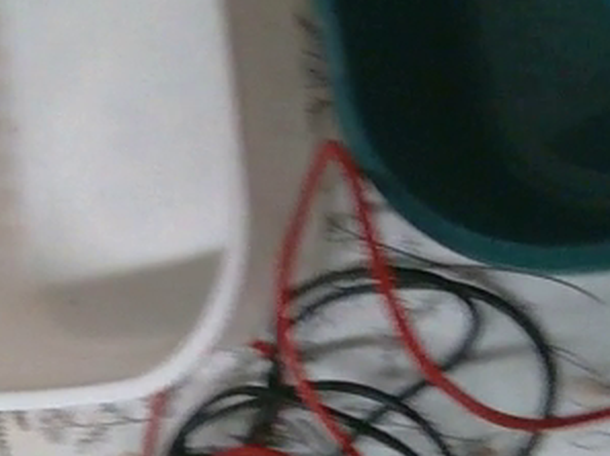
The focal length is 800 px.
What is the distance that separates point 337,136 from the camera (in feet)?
0.828

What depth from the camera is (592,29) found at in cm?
21.3

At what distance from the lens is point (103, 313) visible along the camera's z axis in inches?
11.71

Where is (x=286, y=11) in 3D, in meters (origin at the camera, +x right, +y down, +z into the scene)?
(-0.006, -0.064, 0.240)

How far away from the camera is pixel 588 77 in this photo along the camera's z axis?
0.699ft

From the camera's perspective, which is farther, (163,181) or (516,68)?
(163,181)

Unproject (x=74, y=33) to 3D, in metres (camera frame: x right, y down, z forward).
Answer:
(-0.091, -0.077, 0.309)

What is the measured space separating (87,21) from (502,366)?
198 mm

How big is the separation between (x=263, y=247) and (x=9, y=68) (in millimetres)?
180

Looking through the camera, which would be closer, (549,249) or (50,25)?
(549,249)

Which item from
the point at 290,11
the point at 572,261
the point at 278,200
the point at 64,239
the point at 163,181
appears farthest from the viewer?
the point at 64,239

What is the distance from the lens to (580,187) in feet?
0.695

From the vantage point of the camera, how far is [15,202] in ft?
1.041

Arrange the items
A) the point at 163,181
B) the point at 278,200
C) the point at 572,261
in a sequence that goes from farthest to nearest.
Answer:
the point at 163,181
the point at 278,200
the point at 572,261

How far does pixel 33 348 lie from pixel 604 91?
0.688 feet

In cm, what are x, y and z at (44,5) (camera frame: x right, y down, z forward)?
(-10.6, -9.1, 31.8)

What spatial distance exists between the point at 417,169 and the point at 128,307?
147 mm

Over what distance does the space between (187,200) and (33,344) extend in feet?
0.276

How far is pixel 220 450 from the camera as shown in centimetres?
27.1

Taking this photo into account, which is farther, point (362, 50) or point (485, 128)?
point (485, 128)

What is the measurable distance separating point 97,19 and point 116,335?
0.399ft

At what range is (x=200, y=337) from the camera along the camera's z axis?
0.197 meters

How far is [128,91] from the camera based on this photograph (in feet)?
0.966
